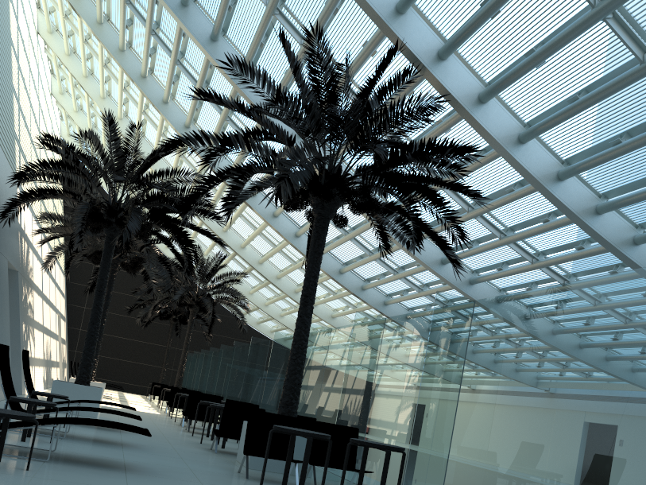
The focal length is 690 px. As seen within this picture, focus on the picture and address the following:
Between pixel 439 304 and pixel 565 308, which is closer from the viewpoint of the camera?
pixel 565 308

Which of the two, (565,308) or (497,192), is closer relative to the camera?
(565,308)

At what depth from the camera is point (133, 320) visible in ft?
130

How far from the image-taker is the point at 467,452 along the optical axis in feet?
24.1

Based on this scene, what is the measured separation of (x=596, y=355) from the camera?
578 cm

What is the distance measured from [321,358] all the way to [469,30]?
625 cm

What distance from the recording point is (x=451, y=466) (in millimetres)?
7593

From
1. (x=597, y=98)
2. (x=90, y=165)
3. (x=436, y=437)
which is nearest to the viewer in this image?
(x=436, y=437)

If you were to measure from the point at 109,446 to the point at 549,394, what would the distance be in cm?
632

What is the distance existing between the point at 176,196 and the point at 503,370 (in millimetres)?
10429

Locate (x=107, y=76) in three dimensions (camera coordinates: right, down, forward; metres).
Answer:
(-7.85, -5.91, 27.27)

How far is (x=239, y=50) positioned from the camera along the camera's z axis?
57.4 feet

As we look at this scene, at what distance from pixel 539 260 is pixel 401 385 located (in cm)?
697

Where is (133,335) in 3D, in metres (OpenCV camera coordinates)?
(-10.69, 5.24, 39.37)

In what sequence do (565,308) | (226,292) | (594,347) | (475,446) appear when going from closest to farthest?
(594,347)
(565,308)
(475,446)
(226,292)

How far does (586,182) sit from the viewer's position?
40.9 ft

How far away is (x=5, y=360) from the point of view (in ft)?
32.6

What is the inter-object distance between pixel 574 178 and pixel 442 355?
5810mm

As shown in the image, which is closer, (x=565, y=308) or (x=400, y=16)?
(x=565, y=308)

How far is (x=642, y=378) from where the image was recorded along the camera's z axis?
17.0ft

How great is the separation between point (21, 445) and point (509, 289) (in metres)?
13.4

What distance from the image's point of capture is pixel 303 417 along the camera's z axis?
11844mm

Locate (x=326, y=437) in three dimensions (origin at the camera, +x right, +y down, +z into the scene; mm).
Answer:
(30, 2217, 7703)
